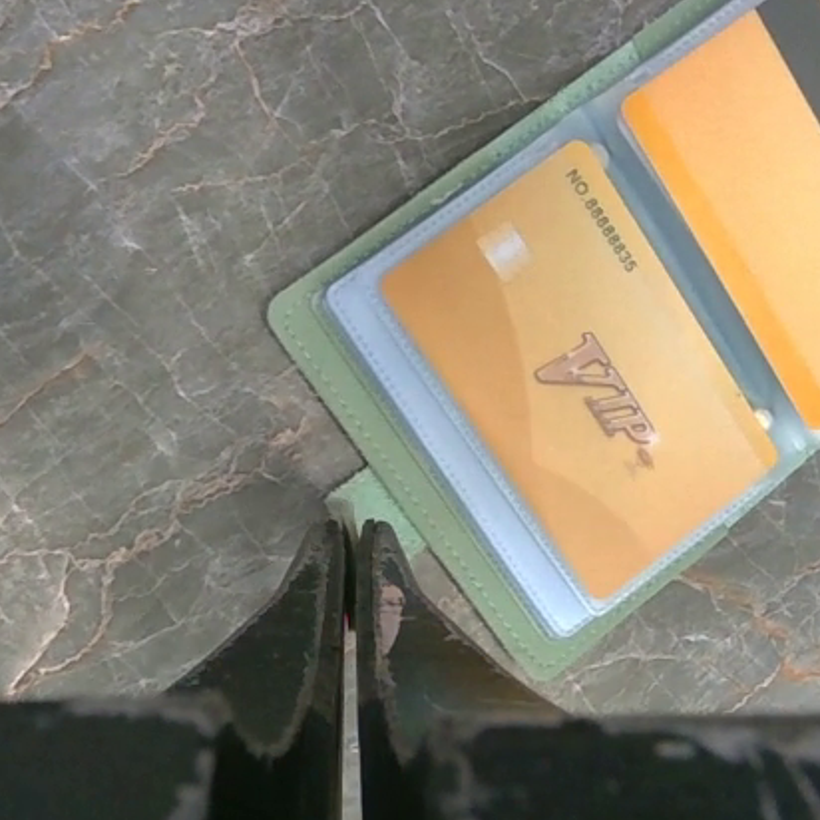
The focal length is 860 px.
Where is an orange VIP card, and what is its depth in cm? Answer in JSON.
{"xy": [540, 309], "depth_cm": 18.1}
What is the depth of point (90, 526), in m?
0.181
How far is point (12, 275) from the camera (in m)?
0.173
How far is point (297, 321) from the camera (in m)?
0.183
